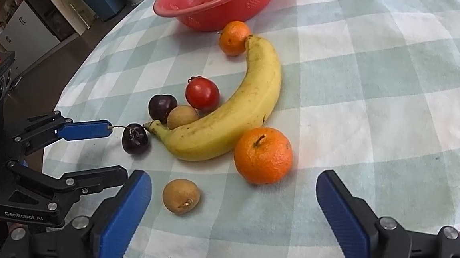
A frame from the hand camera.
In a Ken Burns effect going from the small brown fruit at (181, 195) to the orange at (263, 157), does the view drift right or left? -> right
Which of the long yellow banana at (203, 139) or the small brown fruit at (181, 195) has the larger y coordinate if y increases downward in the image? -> the small brown fruit
